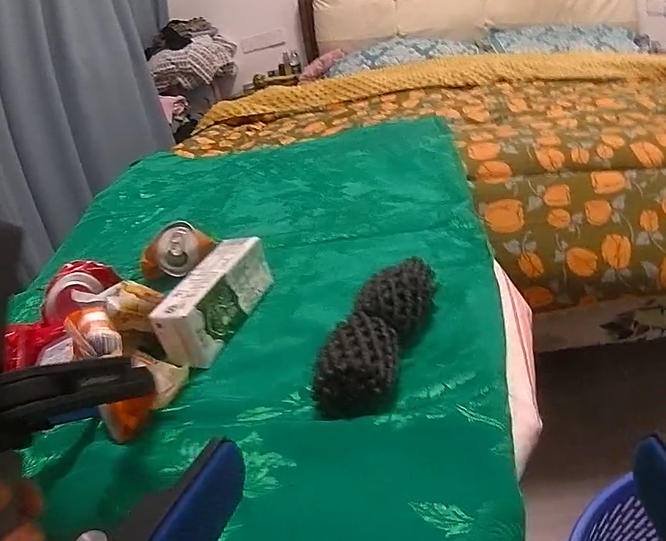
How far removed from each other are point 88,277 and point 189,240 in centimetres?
11.0

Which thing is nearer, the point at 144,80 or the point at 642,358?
the point at 642,358

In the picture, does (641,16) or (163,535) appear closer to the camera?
(163,535)

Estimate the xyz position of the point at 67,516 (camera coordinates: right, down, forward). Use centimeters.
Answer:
(-17.6, 14.2, 22.9)

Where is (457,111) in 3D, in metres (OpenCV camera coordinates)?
(0.229, -0.315, 0.855)

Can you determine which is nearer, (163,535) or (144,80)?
(163,535)

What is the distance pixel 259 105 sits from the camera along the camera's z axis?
4.089 feet

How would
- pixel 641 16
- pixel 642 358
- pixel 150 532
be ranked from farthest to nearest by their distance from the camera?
pixel 641 16, pixel 642 358, pixel 150 532

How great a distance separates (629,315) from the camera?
600 millimetres

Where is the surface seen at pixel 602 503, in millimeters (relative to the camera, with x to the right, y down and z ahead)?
(246, 219, 346)

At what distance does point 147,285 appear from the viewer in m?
0.49

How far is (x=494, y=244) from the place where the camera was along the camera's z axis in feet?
1.77

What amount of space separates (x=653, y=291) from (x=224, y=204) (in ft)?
1.94

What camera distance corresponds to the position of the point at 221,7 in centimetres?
238.1

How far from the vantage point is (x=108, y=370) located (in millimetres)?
214

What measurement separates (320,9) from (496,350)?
2367mm

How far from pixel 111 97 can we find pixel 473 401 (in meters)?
1.99

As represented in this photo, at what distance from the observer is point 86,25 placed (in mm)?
1562

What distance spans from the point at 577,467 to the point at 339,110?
35.39 inches

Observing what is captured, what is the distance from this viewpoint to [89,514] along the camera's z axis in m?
0.23

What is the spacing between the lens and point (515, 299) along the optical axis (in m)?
0.33

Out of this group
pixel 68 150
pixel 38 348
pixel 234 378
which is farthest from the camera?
pixel 68 150

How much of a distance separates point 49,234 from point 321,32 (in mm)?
1593
